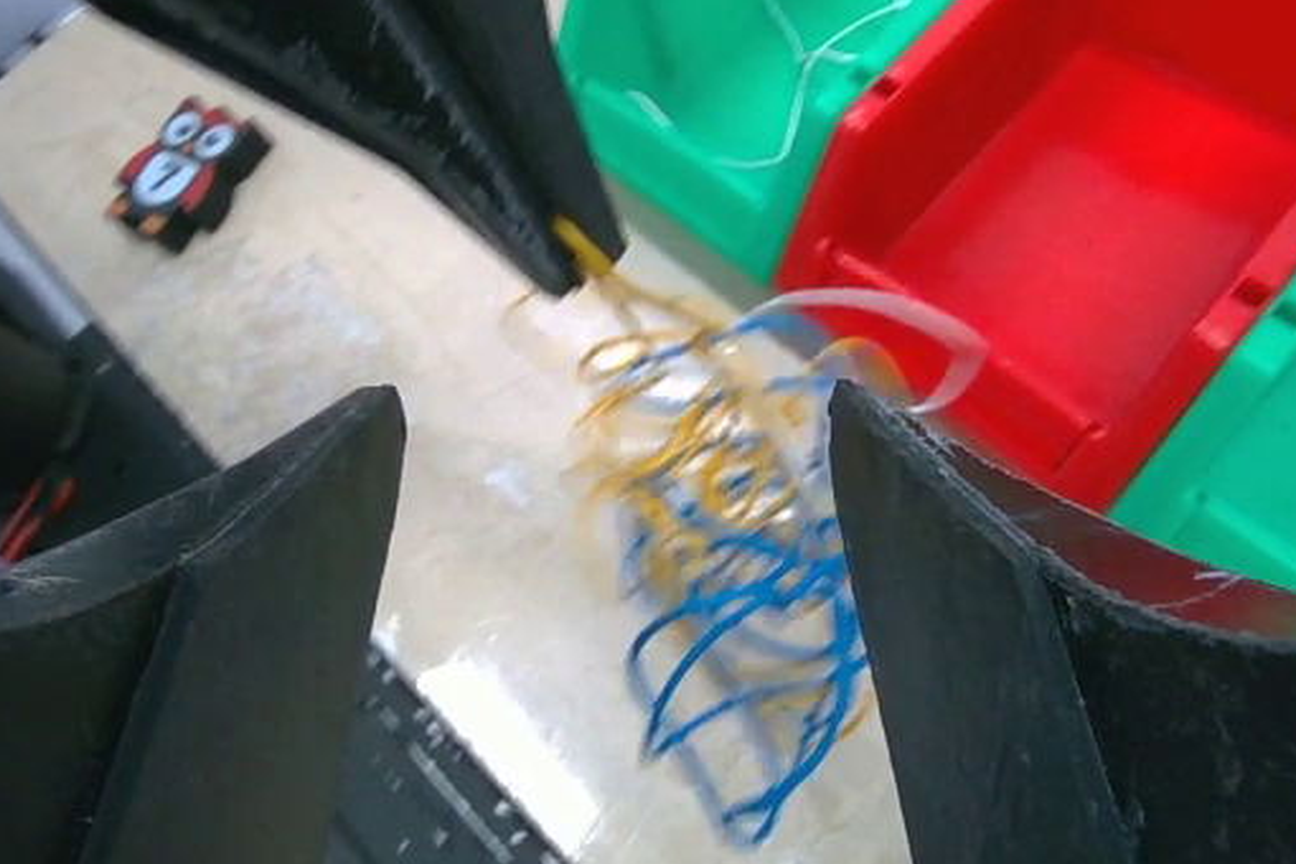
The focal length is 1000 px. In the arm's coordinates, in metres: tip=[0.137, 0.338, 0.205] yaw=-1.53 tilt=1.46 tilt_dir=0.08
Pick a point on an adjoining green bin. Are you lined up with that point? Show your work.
Adjoining green bin: at (682, 64)
Where the gripper would land, going straight down: (779, 676)
Gap right in the image ≈ -0.017 m
Gap up in the image ≈ 0.237 m
Image right, in the arm's axes = (cos(yaw), sin(yaw)) = (cos(-1.53), sin(-1.53)) = (0.041, -0.999)
Image up, in the arm's axes = (-sin(yaw), cos(yaw)) = (0.999, 0.041)
Move = gap right × image right + gap up × image up = -0.017 × (0.041, -0.999) + 0.237 × (0.999, 0.041) = (0.236, 0.027) m
New position = tip + move = (0.137, 0.338) + (0.236, 0.027) = (0.373, 0.365) m
Length of the move = √(0.236² + 0.027²) = 0.238 m
Lined up (within 0.02 m)? 0.238 ≥ 0.02, so no
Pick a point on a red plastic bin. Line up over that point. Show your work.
Red plastic bin: at (1134, 128)
Where the gripper would land, going straight down: (779, 676)
Gap right in the image ≈ 0.144 m
Gap up in the image ≈ 0.177 m
Image right, in the arm's axes = (cos(yaw), sin(yaw)) = (cos(-1.53), sin(-1.53)) = (0.041, -0.999)
Image up, in the arm's axes = (-sin(yaw), cos(yaw)) = (0.999, 0.041)
Move = gap right × image right + gap up × image up = 0.144 × (0.041, -0.999) + 0.177 × (0.999, 0.041) = (0.183, -0.137) m
New position = tip + move = (0.137, 0.338) + (0.183, -0.137) = (0.320, 0.201) m
Length of the move = √(0.183² + (-0.137)²) = 0.229 m
Already lined up (within 0.02 m)? 0.229 ≥ 0.02, so no
